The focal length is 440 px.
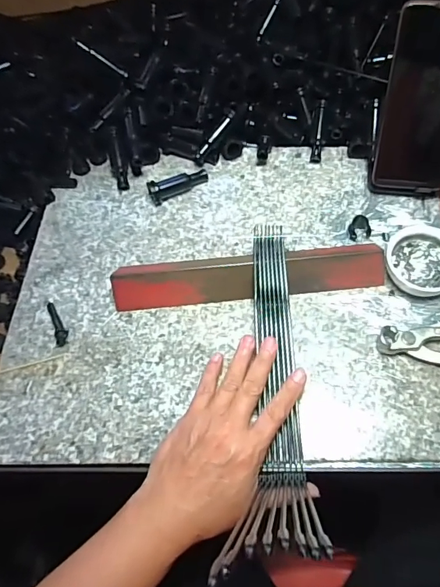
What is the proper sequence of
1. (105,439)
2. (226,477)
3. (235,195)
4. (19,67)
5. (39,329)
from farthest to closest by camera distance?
(19,67), (235,195), (39,329), (105,439), (226,477)

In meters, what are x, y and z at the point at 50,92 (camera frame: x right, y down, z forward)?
(-0.189, -0.231, 0.537)

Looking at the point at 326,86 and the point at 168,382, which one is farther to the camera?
the point at 326,86

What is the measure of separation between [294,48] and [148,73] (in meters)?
0.169

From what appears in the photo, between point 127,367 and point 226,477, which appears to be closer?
point 226,477

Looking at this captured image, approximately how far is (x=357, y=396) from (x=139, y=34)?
1.627ft

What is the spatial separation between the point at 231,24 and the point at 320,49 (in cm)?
11.9

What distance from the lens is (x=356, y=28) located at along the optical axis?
0.475 m

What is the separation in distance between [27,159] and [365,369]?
421 millimetres

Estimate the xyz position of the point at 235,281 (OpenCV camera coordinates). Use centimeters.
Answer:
(1.8, -1.1, 43.4)

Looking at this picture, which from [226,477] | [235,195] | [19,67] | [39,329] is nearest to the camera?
[226,477]

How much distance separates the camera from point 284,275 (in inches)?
16.22

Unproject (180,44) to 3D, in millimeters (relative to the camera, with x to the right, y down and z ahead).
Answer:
(-43, -296, 536)

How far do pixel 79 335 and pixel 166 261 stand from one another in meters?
0.109

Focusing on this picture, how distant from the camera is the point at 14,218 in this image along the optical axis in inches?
20.38

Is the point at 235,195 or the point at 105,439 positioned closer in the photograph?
the point at 105,439

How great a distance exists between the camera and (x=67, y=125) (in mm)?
519

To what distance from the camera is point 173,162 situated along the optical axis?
1.751 feet

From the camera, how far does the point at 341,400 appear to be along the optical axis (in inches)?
14.75

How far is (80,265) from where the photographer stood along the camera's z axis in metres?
0.477

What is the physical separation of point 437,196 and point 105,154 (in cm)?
38.6

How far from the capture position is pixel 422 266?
416 mm

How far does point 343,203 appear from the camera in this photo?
1.559ft
